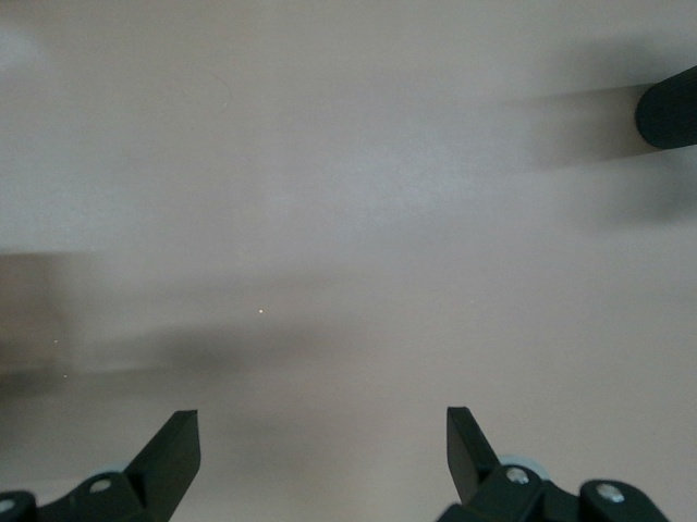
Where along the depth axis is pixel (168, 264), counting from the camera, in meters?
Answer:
0.615m.
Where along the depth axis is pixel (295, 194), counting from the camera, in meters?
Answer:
0.604m.
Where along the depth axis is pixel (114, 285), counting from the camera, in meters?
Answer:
0.618m.
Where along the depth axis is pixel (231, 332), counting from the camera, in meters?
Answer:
0.627m.
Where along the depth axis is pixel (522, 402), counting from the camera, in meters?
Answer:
0.640m.
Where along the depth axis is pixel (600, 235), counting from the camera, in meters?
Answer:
0.611m.
